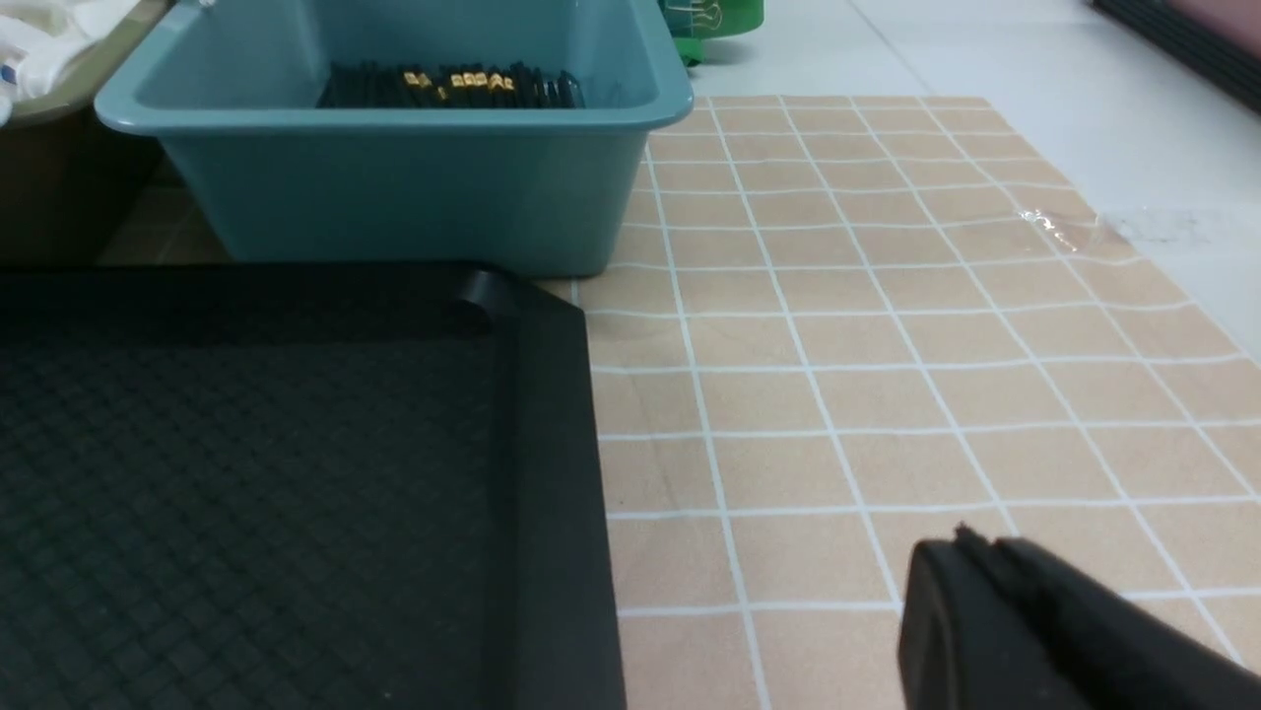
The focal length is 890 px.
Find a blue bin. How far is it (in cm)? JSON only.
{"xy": [414, 195], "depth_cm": 36.0}
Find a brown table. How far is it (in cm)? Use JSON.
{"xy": [887, 376], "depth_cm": 36.4}
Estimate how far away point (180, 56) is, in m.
0.381
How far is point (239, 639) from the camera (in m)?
0.246
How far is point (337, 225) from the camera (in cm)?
36.9
